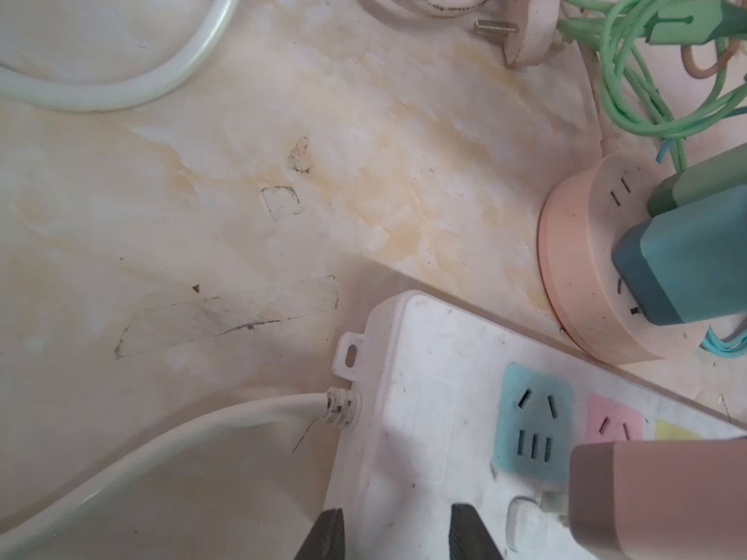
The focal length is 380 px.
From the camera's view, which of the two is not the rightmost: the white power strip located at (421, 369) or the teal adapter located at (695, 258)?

the white power strip

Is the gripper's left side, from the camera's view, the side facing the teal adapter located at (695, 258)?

no

